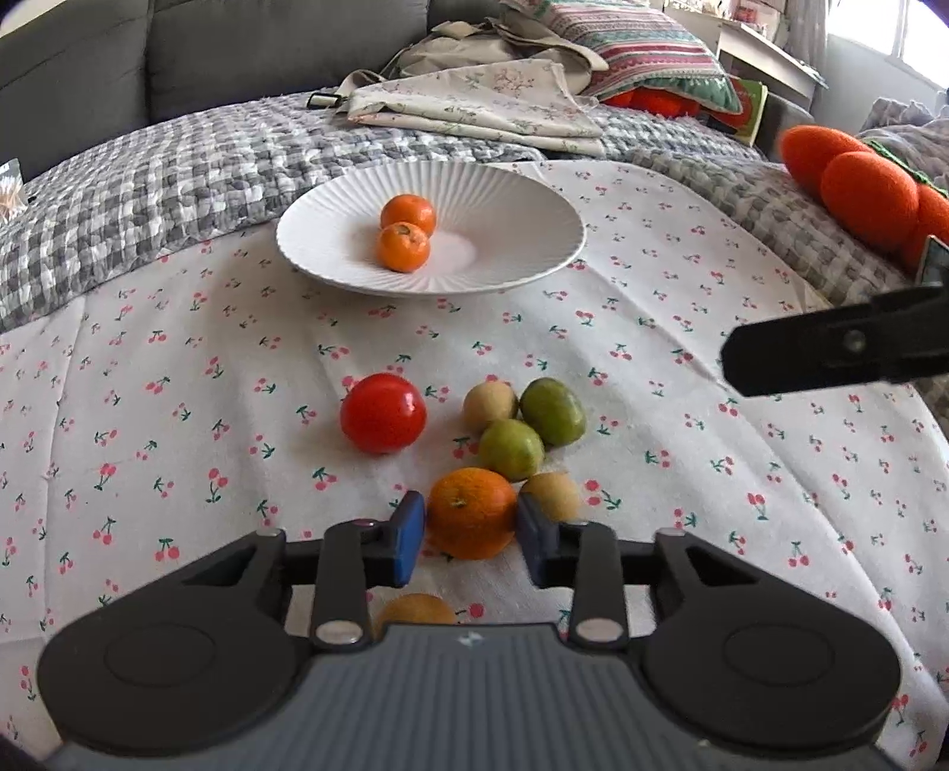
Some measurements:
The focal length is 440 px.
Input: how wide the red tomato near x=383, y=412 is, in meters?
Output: Approximately 0.039 meters.
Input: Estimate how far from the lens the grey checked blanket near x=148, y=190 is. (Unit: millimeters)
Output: 300 millimeters or so.
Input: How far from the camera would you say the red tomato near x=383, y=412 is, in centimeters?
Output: Looks like 19.2 centimeters.
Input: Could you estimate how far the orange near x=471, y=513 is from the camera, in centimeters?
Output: I'd say 14.2 centimeters.
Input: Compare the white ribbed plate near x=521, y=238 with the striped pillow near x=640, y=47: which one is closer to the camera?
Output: the white ribbed plate
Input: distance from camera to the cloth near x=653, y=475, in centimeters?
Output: About 20.2 centimeters from the camera.
